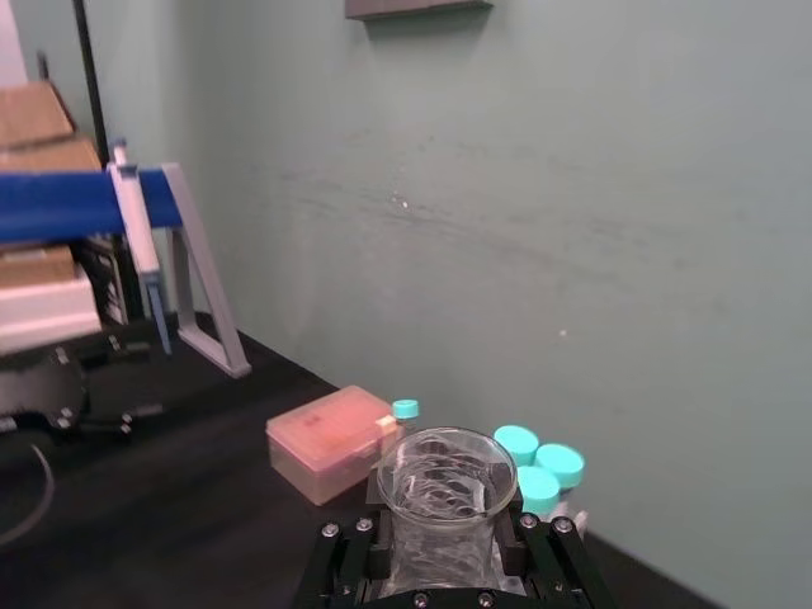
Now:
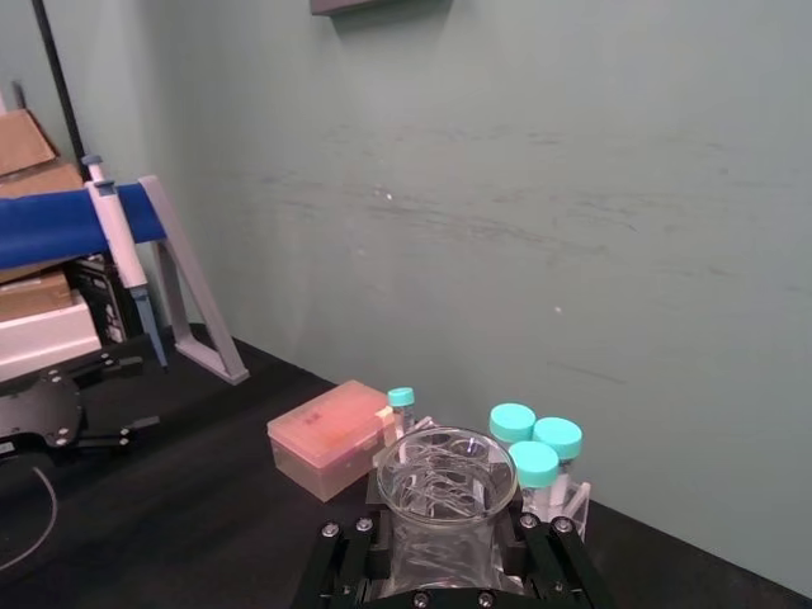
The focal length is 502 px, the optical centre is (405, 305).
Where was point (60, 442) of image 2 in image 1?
[62, 423]
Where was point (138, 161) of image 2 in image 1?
[158, 145]
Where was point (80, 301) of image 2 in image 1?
[83, 276]
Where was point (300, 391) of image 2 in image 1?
[300, 391]
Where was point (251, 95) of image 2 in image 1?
[277, 91]
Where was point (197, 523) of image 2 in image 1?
[189, 516]
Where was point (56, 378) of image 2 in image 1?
[63, 358]
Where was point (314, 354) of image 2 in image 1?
[313, 353]
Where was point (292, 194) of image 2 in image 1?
[308, 192]
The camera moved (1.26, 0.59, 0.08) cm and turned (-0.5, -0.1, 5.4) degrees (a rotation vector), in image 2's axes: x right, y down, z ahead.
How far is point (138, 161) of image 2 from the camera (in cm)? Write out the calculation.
Same point in image 1: (158, 145)
Lens distortion: small
Corrected for the turn = (158, 145) rotated by (0.5, 0.1, -5.4) degrees = (144, 164)
Shift in x = 144 − 138 = 6 px, too small to triangulate
Estimated depth ≈ 146.3 cm
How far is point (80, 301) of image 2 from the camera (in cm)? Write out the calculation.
Same point in image 1: (83, 276)
Lens distortion: small
Corrected for the turn = (83, 276) rotated by (0.5, 0.1, -5.4) degrees = (83, 302)
Shift in x = 83 − 80 = 3 px, too small to triangulate
Estimated depth ≈ 163.8 cm
